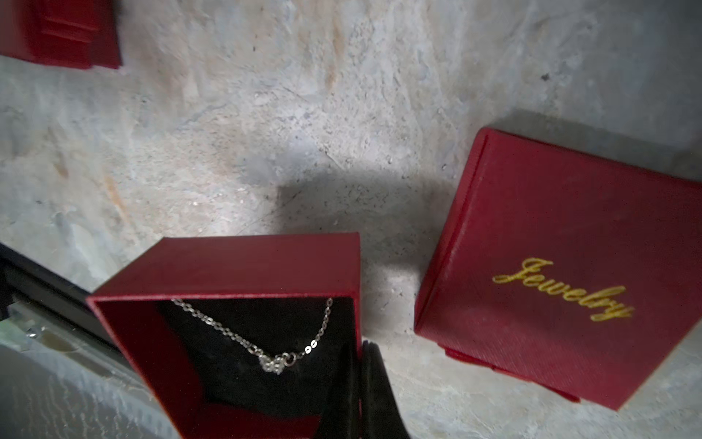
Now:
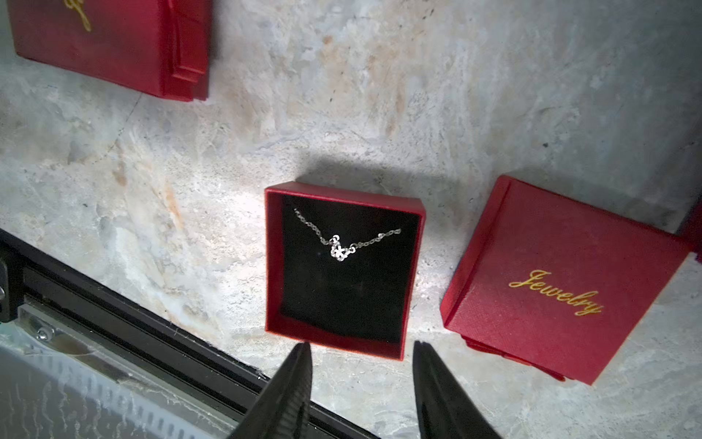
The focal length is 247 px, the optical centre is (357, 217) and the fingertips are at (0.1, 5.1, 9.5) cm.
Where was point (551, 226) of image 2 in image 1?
[554, 196]
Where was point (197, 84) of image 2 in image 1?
[95, 46]
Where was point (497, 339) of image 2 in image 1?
[481, 350]
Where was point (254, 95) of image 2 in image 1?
[170, 55]
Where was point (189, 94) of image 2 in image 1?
[84, 59]
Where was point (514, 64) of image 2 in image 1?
out of view
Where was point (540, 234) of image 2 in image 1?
[534, 208]
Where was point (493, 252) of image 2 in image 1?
[468, 240]
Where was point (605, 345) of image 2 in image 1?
[638, 360]
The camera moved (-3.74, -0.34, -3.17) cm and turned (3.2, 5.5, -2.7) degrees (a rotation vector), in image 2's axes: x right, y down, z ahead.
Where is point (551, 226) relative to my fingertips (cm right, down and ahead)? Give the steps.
Same point in image 1: (554, 196)
Lens distortion: small
Corrected for the turn = (554, 196) rotated by (-3.2, -5.5, 2.7) degrees = (518, 219)
Parallax in x = 518 - 551 = -33 px
Pixels from centre = 518 - 357 = 161 px
Depth = (focal length · move right - pixels from centre · move ahead) / parallax = (247 · (-3.74) - 161 · (-3.17)) / (-33) = (-923.78 - (-510.37)) / (-33) = -413.41 / (-33) = 12.5 cm
Right of the camera = (x - centre x) · depth / focal length = (551 - 357) · 12.5 / 247 = 9.8 cm
Down from the camera = (y - centre y) · depth / focal length = (226 - 217) · 12.5 / 247 = 0.5 cm
From the fingertips = (right, down, depth) - fingertips = (9.8, 0.5, 12.5) - (0.1, 5.1, 9.5) = (9.7, -4.6, 3.0) cm
Between the fingers? no
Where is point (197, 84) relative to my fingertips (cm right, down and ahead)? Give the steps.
Same point in image 1: (95, 46)
Lens distortion: small
Corrected for the turn = (95, 46) rotated by (-3.2, -5.5, 2.7) degrees = (60, 35)
Parallax in x = 60 - 197 = -137 px
Pixels from centre = 60 - 357 = -297 px
Depth = (focal length · move right - pixels from centre · move ahead) / parallax = (247 · (-3.74) - (-297) · (-3.17)) / (-137) = (-923.78 - 941.49) / (-137) = -1865.27 / (-137) = 13.6 cm
Right of the camera ≈ -8.8 cm
Down from the camera ≈ -6.8 cm
From the fingertips = (right, down, depth) - fingertips = (-8.8, -6.8, 13.6) - (0.1, 5.1, 9.5) = (-8.9, -11.9, 4.1) cm
Between the fingers? no
